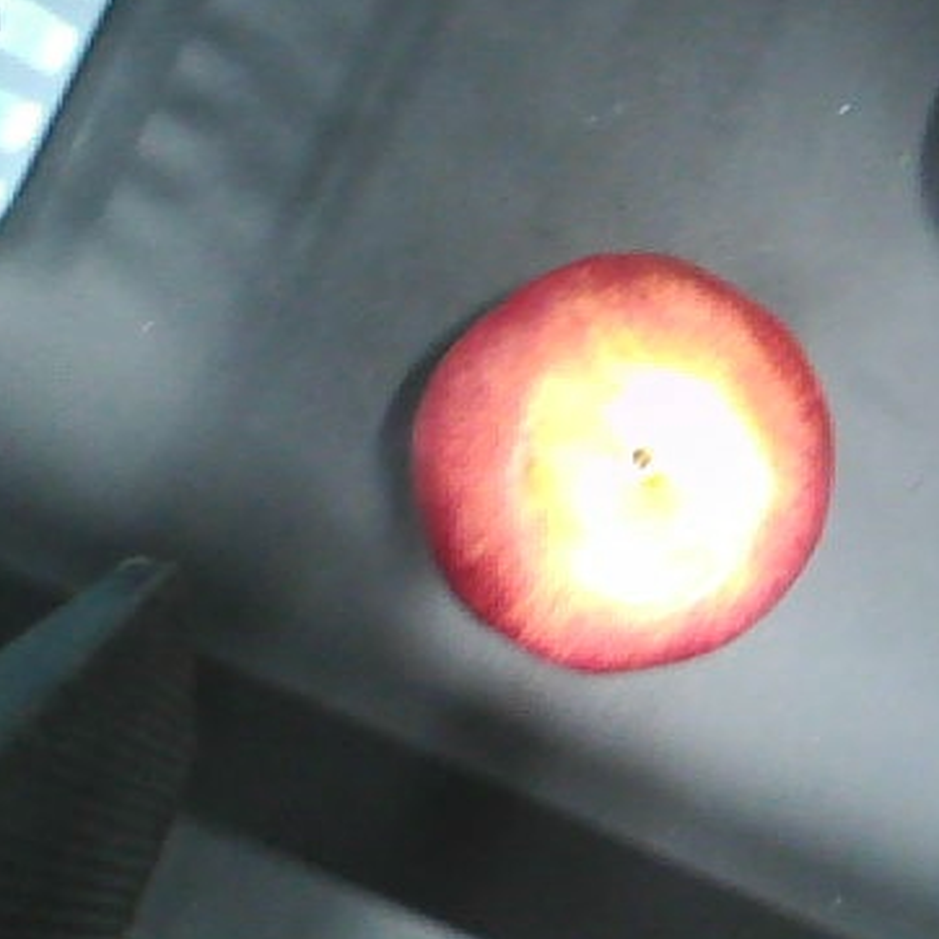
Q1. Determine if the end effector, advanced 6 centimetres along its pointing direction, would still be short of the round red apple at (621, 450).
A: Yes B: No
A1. A: Yes

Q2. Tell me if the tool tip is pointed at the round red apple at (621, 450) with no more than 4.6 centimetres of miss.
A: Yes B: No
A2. A: Yes

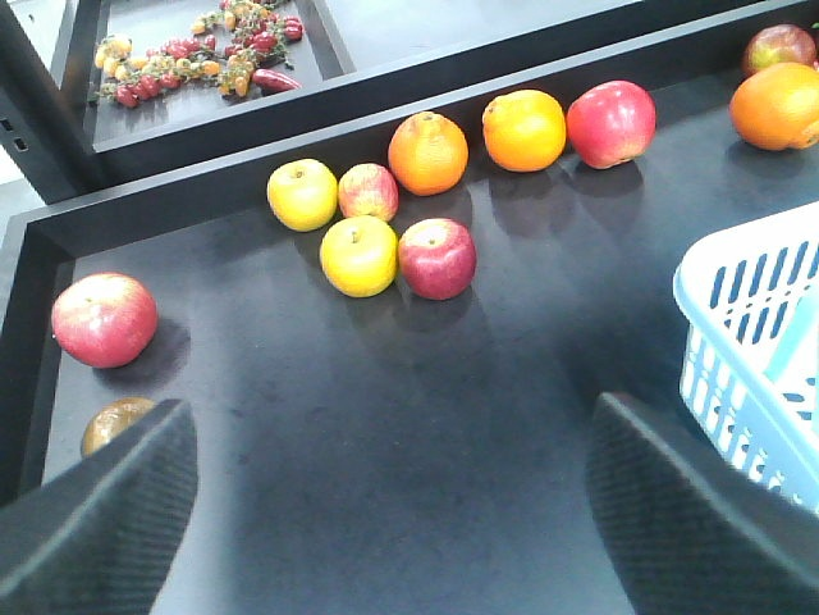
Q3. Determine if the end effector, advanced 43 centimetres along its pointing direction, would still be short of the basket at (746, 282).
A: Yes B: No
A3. B: No

